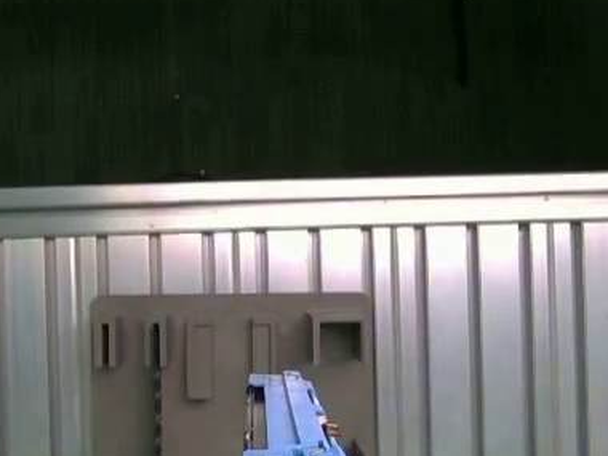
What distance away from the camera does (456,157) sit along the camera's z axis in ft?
4.374

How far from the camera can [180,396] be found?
450 millimetres

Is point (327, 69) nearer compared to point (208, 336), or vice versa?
point (208, 336)

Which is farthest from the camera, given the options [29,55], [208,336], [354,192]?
[29,55]

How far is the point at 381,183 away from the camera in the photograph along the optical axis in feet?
1.580

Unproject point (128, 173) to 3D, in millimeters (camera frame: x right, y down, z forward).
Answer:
(-358, -111, 1277)

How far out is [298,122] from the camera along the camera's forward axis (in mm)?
1312

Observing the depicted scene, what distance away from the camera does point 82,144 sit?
127.3cm

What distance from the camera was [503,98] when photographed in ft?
4.425

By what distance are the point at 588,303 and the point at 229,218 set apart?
278 mm

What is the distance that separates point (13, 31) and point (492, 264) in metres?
1.164

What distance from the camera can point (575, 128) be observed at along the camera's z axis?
1360 millimetres

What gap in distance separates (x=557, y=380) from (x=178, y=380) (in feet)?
0.932

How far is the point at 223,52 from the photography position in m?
1.309

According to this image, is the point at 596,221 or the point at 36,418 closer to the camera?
the point at 36,418

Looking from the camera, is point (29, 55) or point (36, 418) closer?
point (36, 418)

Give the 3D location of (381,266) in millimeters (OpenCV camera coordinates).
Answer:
(57, 29, 479)

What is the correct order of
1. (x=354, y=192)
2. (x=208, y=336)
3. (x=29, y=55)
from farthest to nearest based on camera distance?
(x=29, y=55)
(x=354, y=192)
(x=208, y=336)

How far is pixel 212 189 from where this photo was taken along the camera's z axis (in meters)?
0.471

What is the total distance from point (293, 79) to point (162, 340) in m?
0.965

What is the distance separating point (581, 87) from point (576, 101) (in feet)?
0.104

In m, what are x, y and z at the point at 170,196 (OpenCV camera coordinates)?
(-0.100, -0.024, 0.468)
